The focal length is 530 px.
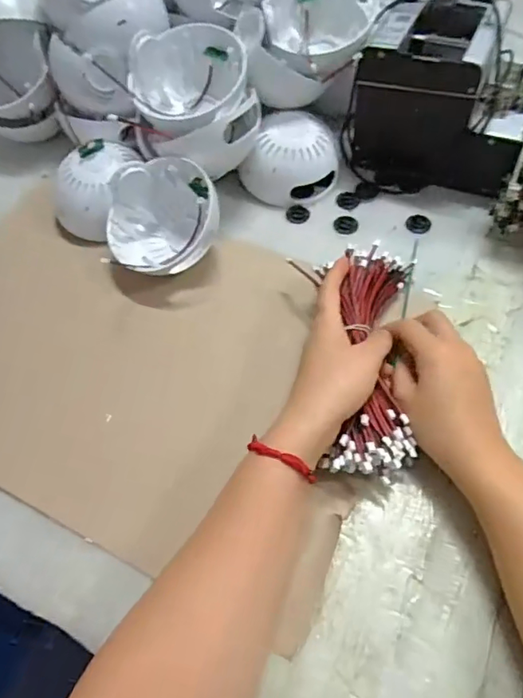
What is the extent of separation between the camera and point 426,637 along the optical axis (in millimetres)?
360

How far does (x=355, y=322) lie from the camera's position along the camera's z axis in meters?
0.44

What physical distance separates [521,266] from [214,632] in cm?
42.2

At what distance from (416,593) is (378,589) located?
0.086ft

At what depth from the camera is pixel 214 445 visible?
1.509 feet

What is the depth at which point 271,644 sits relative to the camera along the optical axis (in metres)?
0.36

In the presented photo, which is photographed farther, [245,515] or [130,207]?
[130,207]

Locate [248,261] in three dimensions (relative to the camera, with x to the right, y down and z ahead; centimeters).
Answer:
(-1.3, -8.8, 53.1)

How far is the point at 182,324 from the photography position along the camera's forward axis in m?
0.51

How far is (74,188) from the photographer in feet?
1.79

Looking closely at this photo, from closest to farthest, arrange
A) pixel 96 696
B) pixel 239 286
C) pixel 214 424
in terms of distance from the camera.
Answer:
pixel 96 696, pixel 214 424, pixel 239 286

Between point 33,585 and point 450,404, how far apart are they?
0.33 meters

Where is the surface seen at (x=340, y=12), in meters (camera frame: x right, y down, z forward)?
(0.084, -0.360, 0.564)

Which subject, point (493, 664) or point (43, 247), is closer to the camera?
point (493, 664)

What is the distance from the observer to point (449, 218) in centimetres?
54.9

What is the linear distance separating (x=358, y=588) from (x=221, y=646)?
0.10m

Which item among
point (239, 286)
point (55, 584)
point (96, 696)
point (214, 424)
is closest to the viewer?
point (96, 696)

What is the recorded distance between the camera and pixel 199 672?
32.6 centimetres

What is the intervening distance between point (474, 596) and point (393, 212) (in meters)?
0.37

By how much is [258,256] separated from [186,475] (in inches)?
8.84

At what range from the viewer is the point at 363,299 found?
0.45 metres

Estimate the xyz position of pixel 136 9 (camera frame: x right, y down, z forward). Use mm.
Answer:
(-125, -342, 528)

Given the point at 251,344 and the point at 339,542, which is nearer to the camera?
the point at 339,542
